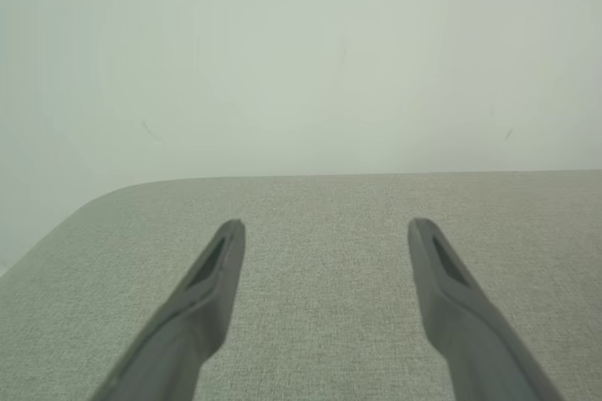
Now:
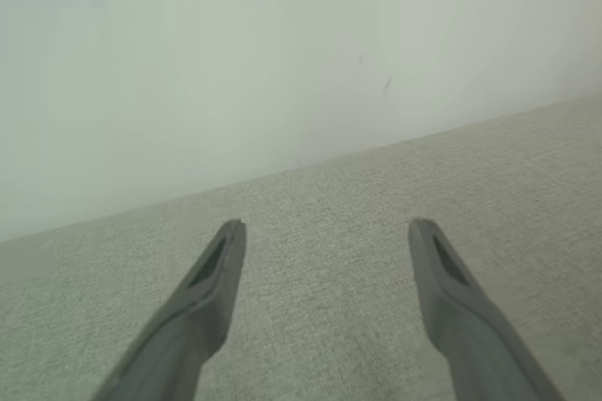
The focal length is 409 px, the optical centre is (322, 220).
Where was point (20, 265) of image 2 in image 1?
[292, 184]
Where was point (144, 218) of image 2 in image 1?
[353, 176]
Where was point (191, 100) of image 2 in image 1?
[377, 119]
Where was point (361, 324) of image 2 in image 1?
[463, 233]
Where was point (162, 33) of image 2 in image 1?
[372, 76]
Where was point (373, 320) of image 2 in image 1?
[469, 233]
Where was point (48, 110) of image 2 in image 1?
[295, 109]
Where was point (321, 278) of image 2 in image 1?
[447, 215]
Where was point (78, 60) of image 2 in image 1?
[320, 84]
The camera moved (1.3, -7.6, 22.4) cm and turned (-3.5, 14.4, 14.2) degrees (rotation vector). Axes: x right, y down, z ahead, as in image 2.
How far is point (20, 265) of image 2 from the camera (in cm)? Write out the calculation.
In image 1: (292, 184)
Lens distortion: too large to triangulate
Estimated depth ~ 24.1 cm
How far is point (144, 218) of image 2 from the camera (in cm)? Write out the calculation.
In image 1: (353, 176)
Lens distortion: small
Without the rotation = (353, 176) rotated by (3.5, -14.4, -14.2) degrees = (235, 156)
Disparity in x = 235 - 144 = 91 px
Pixels from centre = 235 - 322 = -87 px
Depth = (focal length * move right - pixels from centre * move ahead) / disparity = (409 * 1.3 - (-87) * 22.4) / 91 = (531.7 - (-1948.8)) / 91 = 2480.5 / 91 = 27.3 cm
